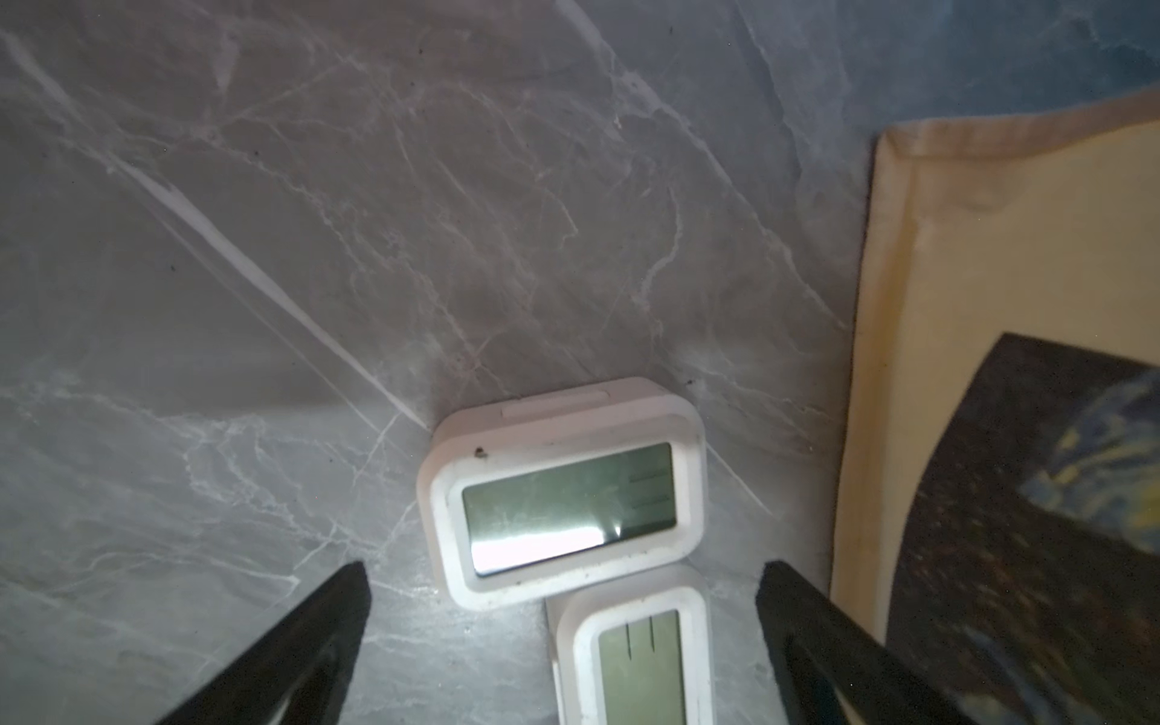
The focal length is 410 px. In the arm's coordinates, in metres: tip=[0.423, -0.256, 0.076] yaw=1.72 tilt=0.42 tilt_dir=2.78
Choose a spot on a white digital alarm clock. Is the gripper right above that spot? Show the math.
White digital alarm clock: at (562, 496)
Where the gripper would land: (549, 523)
Error right in the image ~ 0.004 m
Error up in the image ~ 0.008 m
Image right, in the arm's axes = (cos(yaw), sin(yaw)) = (cos(1.72), sin(1.72)) = (-0.149, 0.989)
Image up, in the arm's axes = (-sin(yaw), cos(yaw)) = (-0.989, -0.149)
Move = error right * image right + error up * image up = 0.004 * (-0.149, 0.989) + 0.008 * (-0.989, -0.149) = (-0.009, 0.003) m
New position = tip + move = (0.423, -0.256) + (-0.009, 0.003) = (0.414, -0.253) m
Distance to move = sqrt((-0.009)**2 + 0.003**2) = 0.009 m
Lined up (within 0.02 m)? 0.009 < 0.02, so yes
